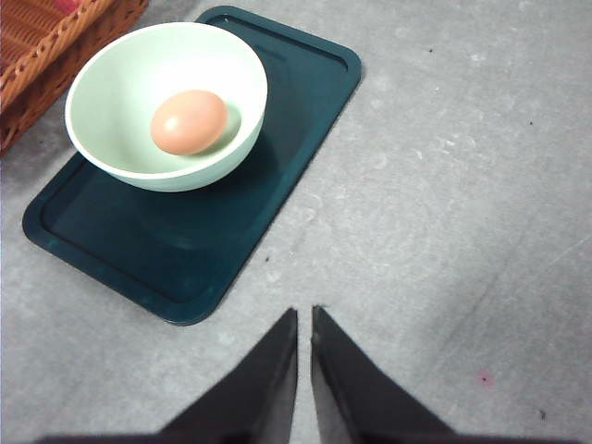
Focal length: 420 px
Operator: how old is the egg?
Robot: i can't tell the egg's age from a photo.
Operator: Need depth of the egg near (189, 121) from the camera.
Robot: 29.0 cm
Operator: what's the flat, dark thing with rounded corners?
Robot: it's a tray.
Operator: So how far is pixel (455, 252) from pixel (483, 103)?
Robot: 13.7 cm
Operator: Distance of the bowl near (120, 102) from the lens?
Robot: 31.2 cm
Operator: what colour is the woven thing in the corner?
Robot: reddish brown
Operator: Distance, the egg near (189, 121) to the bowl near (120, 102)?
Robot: 6.4 cm
